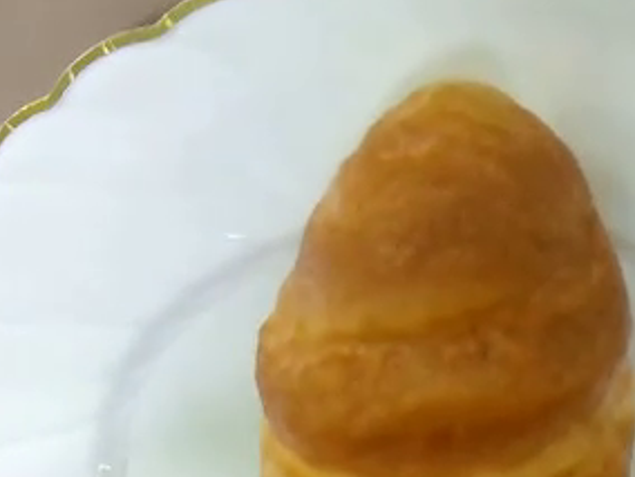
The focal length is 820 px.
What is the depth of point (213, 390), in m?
0.14
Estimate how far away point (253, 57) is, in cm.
11.3
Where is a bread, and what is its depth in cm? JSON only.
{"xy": [446, 379], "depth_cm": 9.2}
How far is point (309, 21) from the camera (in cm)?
11.0
